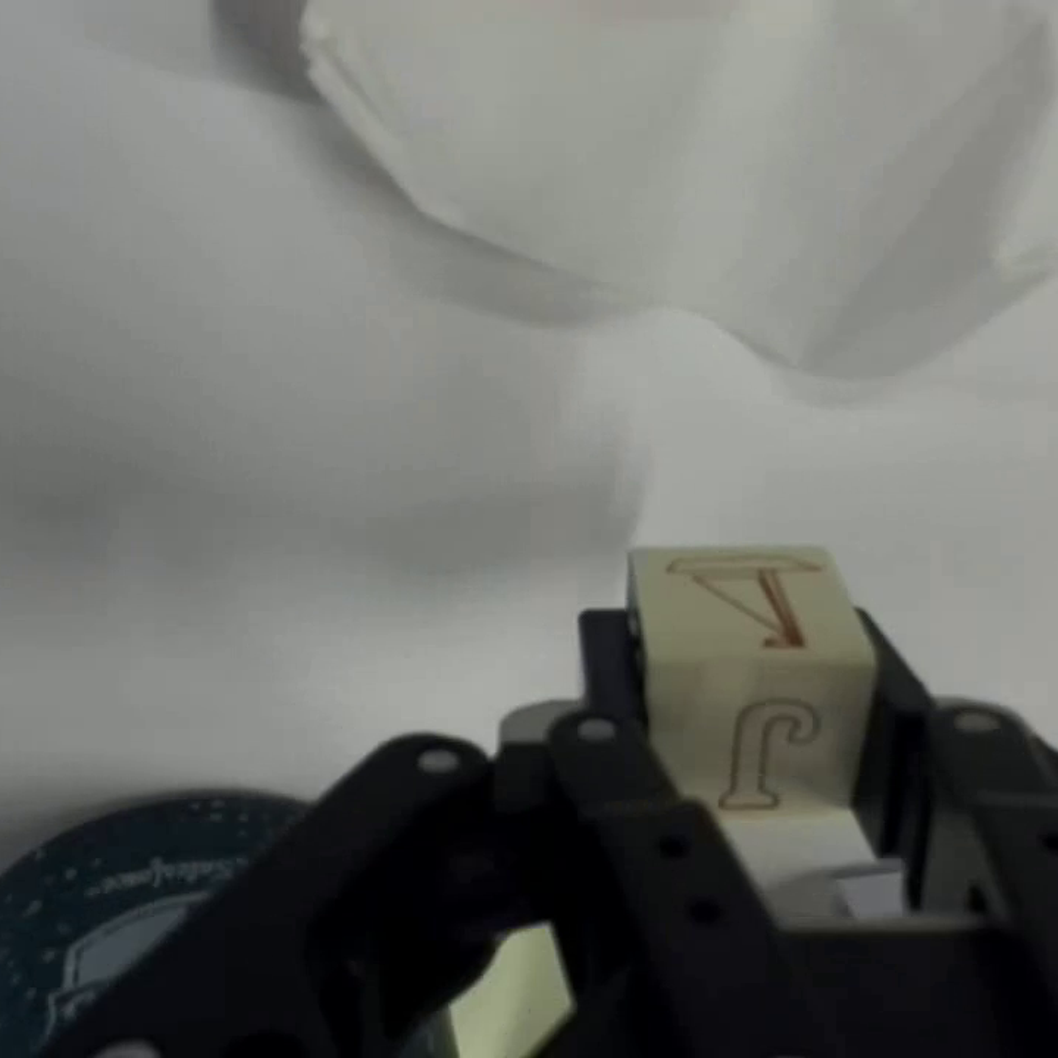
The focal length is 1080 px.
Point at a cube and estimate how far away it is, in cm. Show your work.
Location: (748, 629)
Opposite edges: (751, 547), (755, 814)
Size in pixels = √((755 − 751)² + (814 − 547)²) = 267 px
Physical size ≈ 3.9 cm
Depth = focal length × physical size / size in pixels = 1080 × 3.9 / 267 = 15.8 cm
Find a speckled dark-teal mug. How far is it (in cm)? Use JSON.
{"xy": [102, 891], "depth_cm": 18.4}
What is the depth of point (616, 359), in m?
0.181
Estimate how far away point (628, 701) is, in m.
0.138
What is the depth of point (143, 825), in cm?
19.7
